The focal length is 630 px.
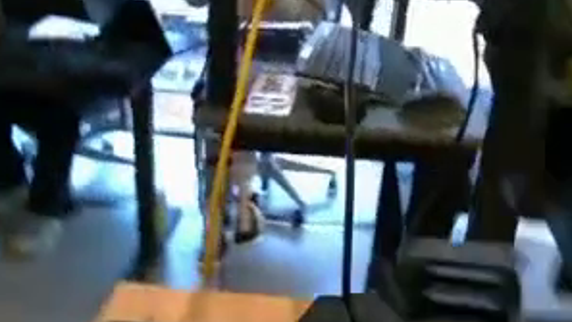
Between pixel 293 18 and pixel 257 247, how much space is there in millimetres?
1254

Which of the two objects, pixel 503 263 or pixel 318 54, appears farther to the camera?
pixel 318 54

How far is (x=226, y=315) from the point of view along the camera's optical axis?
2.495 ft

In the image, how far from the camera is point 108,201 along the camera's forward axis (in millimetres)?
2711

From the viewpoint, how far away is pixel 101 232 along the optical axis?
2.585m

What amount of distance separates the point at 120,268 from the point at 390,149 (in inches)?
65.00

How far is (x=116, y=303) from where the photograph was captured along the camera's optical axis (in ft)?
2.515

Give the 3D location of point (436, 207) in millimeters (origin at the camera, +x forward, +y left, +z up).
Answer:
(910, -220, -69)

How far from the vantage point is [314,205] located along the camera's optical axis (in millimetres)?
2782

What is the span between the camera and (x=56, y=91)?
1897 mm

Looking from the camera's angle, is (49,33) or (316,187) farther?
(316,187)

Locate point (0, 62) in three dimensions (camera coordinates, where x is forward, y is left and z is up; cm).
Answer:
(194.4, 87.6, 29.8)

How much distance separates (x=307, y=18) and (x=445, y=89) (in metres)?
0.428

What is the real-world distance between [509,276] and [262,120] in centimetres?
80.5

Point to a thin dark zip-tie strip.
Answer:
(347, 149)

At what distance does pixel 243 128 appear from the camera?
975 millimetres

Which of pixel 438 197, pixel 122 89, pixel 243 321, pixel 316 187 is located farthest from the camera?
pixel 316 187

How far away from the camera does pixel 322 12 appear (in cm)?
139.4
